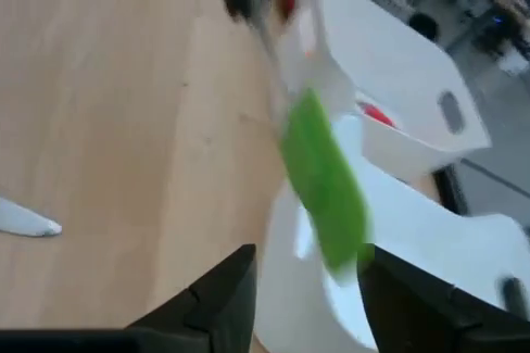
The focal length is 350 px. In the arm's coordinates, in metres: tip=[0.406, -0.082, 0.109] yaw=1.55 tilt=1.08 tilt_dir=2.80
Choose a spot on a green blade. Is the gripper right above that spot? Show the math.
Green blade: at (322, 179)
Going straight down, the gripper lands at: (183, 340)
Offset right in the picture ≈ 0.000 m
Offset up in the picture ≈ 0.023 m
Picture right, in the arm's axes = (cos(yaw), sin(yaw)) = (cos(1.55), sin(1.55)) = (0.021, 1.000)
Picture up, in the arm's axes = (-sin(yaw), cos(yaw)) = (-1.000, 0.021)
Move = offset right * picture right + offset up * picture up = 0.000 * (0.021, 1.000) + 0.023 * (-1.000, 0.021) = (-0.023, 0.000) m
Goal = tip + move = (0.406, -0.082) + (-0.023, 0.000) = (0.383, -0.082) m
Distance to move = sqrt((-0.023)^2 + 0.000^2) = 0.023 m
Lined up (within 0.02 m)? 0.023 >= 0.02, so no
